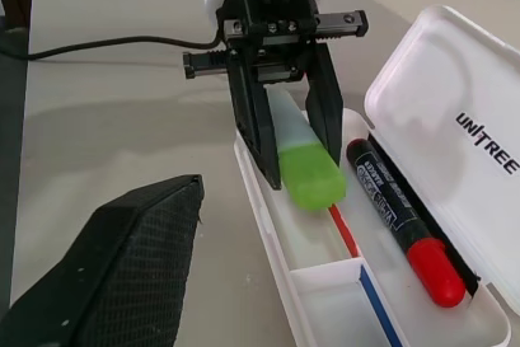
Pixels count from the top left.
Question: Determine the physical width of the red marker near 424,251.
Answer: 1.6 cm

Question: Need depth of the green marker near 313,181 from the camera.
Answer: 26.0 cm

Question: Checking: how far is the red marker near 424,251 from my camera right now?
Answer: 25.0 cm

